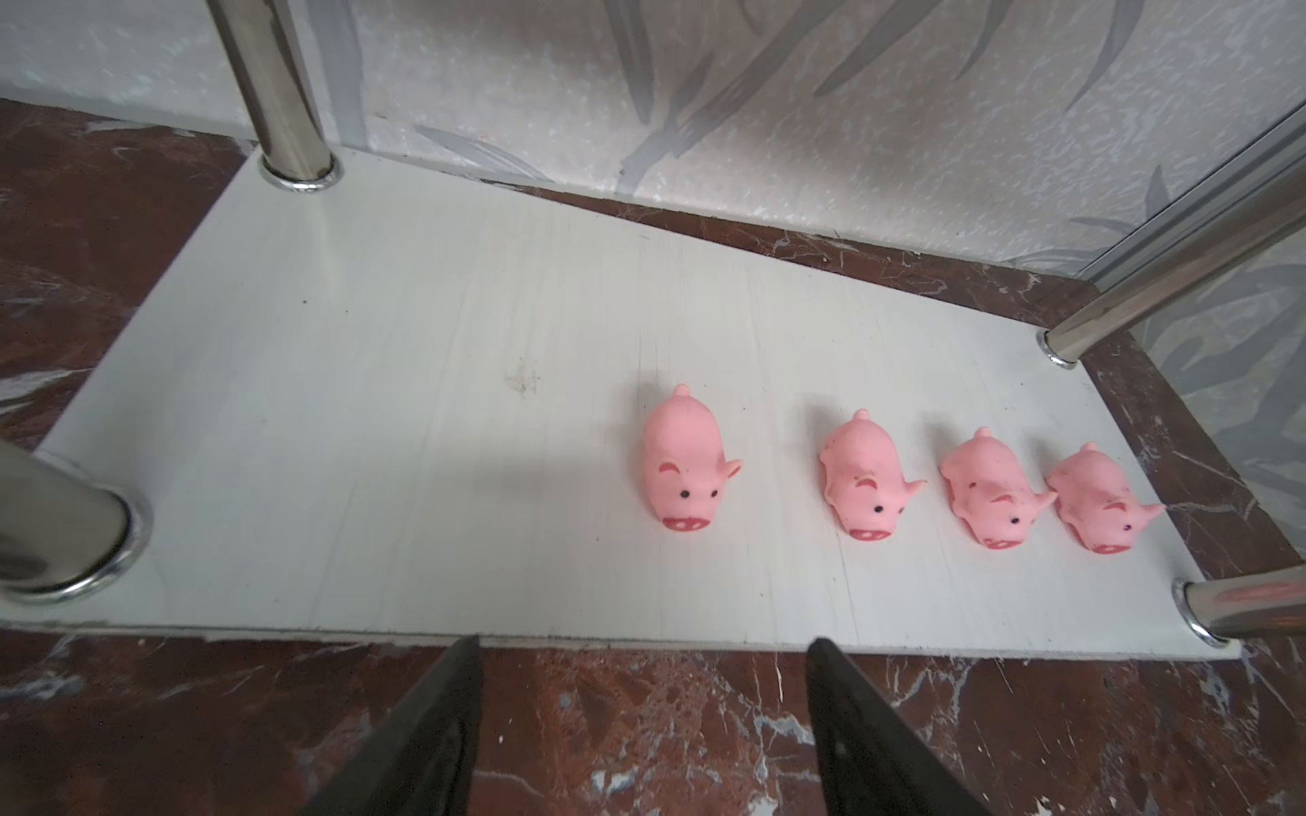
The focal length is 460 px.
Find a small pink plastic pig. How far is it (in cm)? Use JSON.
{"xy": [686, 468], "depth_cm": 16.1}
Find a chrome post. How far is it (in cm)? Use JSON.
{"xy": [301, 165], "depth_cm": 19.7}
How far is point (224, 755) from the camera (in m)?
0.159
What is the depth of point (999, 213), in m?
0.487
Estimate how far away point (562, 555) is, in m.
0.159
